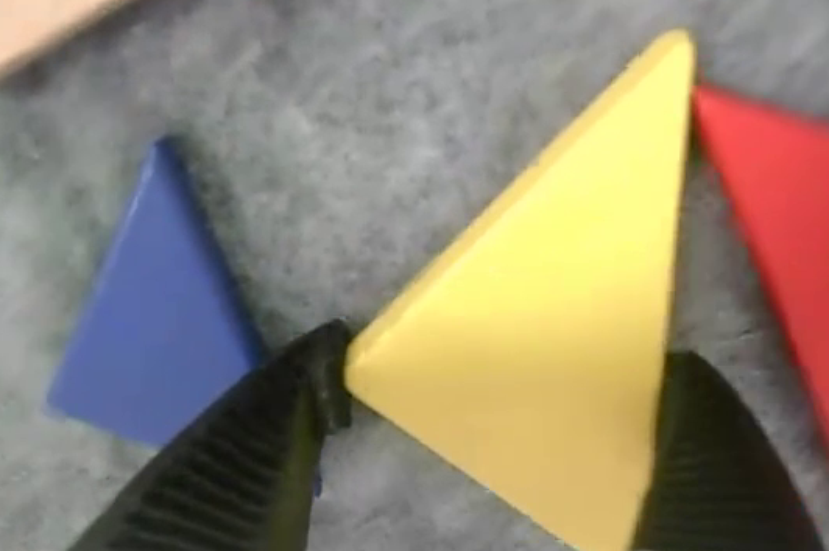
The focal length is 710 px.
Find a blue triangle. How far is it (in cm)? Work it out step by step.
Pixel: (151, 319)
Edges: (100, 269), (261, 336)
Size in pixels = sqrt((261 - 100)^2 + (336 - 269)^2) = 174 px
True size ≈ 2.9 cm
Distance from the camera = focal length * true size / size in pixels = 710 * 2.9 / 174 = 11.8 cm
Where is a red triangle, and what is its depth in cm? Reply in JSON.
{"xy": [828, 257], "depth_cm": 10.5}
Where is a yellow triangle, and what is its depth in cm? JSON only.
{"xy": [555, 352], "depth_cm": 11.3}
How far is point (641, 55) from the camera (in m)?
0.100
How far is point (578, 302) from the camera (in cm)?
10.9
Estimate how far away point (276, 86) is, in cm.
10.5
